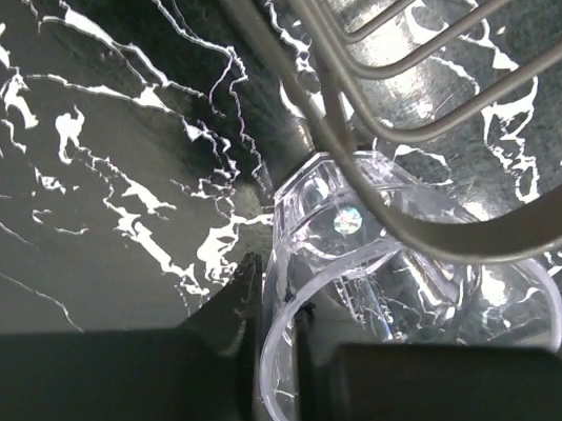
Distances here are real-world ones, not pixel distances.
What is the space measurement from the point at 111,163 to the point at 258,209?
6.5cm

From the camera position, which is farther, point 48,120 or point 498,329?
point 48,120

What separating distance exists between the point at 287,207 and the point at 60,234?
101 mm

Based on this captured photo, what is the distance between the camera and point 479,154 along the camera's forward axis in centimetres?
18.1

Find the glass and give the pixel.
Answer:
(401, 283)

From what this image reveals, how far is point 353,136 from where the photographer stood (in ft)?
0.560

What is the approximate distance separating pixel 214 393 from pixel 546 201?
5.7cm

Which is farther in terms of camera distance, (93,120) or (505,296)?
(93,120)

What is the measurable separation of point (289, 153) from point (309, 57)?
3.9 cm

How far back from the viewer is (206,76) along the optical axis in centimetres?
15.5

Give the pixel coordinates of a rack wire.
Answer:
(425, 131)

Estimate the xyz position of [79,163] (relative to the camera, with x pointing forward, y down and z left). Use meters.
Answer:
(0.167, -0.019, 0.082)

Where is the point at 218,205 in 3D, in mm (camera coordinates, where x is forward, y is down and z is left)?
(182, -2, 28)

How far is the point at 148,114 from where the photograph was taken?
160mm

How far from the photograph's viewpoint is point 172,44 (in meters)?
0.149

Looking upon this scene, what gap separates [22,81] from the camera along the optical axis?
15.0 cm

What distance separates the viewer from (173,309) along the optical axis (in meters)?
0.208

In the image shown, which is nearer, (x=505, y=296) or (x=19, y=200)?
(x=505, y=296)

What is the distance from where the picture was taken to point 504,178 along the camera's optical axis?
0.618 ft
